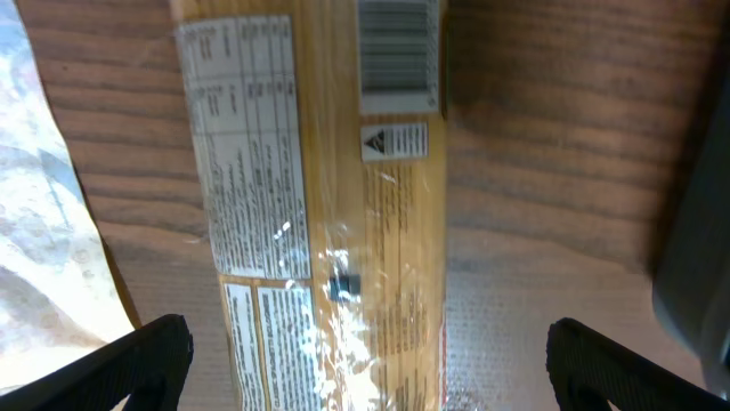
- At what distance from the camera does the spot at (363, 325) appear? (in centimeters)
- 13.1 cm
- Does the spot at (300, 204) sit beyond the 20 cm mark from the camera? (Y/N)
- N
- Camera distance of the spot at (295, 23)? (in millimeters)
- 105 mm
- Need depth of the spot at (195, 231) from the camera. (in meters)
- 0.154 m
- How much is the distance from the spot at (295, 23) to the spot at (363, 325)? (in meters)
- 0.099 m
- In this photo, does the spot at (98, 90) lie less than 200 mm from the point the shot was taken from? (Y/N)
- Y
